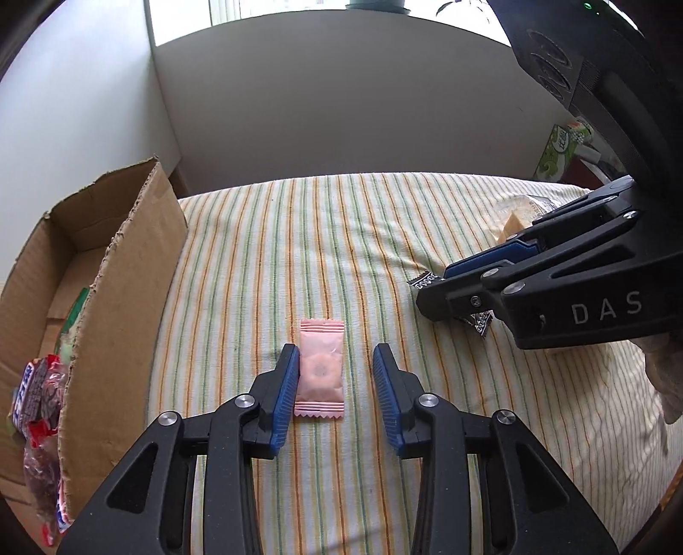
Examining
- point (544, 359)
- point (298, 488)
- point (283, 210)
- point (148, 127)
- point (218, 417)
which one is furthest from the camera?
point (148, 127)

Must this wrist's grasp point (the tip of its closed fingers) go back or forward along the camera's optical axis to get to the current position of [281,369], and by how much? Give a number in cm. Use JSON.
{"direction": "back", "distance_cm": 3.2}

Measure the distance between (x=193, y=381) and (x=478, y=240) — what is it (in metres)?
0.20

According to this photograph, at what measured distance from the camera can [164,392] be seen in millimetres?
109

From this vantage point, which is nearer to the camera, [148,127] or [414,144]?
[148,127]

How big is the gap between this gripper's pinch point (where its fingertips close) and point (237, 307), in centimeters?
6.0

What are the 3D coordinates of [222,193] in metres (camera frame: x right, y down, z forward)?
(-0.097, -0.076, 0.199)

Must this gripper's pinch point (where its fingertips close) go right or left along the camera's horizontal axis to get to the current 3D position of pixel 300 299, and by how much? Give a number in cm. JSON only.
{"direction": "left", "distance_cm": 2.0}

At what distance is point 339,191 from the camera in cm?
19.7

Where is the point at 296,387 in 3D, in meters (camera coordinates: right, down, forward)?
(-0.018, 0.045, 0.107)

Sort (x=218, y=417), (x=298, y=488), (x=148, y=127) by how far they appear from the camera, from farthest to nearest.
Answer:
(x=148, y=127) > (x=298, y=488) > (x=218, y=417)

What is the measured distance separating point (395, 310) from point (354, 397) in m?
0.05

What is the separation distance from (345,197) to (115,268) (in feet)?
0.53

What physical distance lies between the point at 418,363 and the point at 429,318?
0.076 feet

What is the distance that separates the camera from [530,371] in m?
0.12

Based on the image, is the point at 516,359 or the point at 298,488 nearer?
the point at 298,488

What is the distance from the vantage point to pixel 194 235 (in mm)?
174

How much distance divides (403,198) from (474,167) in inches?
26.01

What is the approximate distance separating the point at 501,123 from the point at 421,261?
71.6cm

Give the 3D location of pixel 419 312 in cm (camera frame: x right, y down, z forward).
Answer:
(4.5, 1.6, 13.8)

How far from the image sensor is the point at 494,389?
112 mm

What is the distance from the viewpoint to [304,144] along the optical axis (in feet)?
1.87

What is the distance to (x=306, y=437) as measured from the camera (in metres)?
0.10

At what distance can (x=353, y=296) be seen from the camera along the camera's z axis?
14.4 cm

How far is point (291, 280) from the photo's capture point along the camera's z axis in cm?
15.0

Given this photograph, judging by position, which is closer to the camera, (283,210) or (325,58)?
(283,210)

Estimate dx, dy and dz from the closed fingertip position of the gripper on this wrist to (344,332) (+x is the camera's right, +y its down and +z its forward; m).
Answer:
(0.004, -0.010, 0.002)
